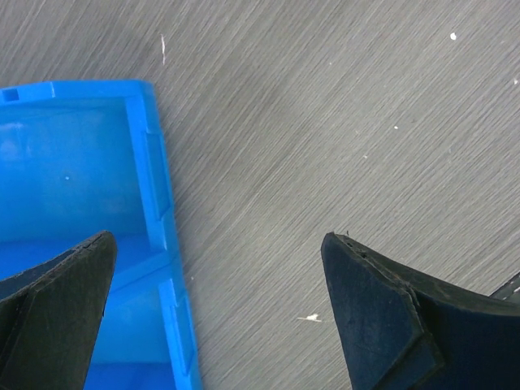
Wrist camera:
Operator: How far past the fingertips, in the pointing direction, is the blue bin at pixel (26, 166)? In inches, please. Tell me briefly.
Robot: The blue bin: 6.7 inches.
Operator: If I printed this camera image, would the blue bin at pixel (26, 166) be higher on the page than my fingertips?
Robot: Yes.
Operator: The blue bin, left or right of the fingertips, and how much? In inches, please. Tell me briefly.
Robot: Roughly 8.0 inches left.
